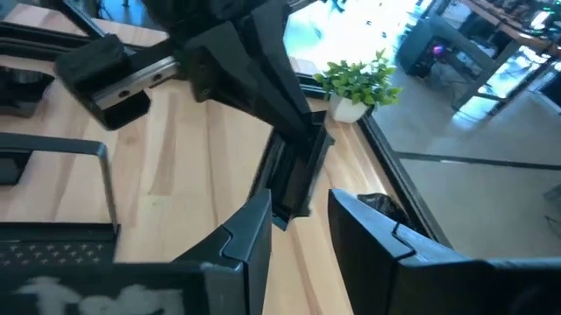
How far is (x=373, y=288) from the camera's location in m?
0.071

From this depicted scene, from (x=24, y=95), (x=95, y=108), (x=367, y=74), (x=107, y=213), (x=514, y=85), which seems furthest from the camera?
(x=514, y=85)

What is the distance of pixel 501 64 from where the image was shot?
9.199 feet

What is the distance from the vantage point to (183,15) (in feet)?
0.511

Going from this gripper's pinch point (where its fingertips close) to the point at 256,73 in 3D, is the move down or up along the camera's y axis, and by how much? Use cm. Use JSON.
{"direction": "up", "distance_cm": 6.6}

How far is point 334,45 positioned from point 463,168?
185.1 centimetres

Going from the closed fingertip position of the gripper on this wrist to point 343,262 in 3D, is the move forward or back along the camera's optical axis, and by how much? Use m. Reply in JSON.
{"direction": "back", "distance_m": 0.018}

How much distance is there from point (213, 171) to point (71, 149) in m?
0.235

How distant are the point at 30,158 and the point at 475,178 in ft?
8.887

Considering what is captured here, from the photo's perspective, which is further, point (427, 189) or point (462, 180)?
point (462, 180)

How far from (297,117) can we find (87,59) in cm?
10.8

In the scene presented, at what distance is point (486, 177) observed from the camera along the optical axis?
2.339m

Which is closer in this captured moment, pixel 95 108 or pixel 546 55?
pixel 95 108

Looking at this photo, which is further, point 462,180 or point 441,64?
point 441,64

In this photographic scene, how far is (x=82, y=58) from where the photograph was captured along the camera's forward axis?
13.1cm

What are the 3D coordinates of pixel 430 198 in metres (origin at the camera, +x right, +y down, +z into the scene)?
(1.045, 0.284, 1.956)

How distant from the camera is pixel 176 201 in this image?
397 mm

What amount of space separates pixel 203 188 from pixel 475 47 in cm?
350.5

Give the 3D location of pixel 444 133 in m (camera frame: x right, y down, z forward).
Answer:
(1.552, -0.222, 2.657)

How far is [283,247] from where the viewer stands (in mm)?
401

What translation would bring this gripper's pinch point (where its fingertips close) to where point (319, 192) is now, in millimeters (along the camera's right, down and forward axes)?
(58, 43, 383)

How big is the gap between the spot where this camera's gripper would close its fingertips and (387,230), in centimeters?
4.0

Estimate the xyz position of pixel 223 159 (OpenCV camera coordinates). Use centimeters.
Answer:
(-9.3, 0.4, 47.7)

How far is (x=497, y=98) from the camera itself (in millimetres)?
3248

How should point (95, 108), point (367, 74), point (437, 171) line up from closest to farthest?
point (95, 108), point (367, 74), point (437, 171)

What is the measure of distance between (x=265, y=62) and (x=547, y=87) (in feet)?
16.720

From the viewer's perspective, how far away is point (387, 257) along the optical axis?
0.064 metres
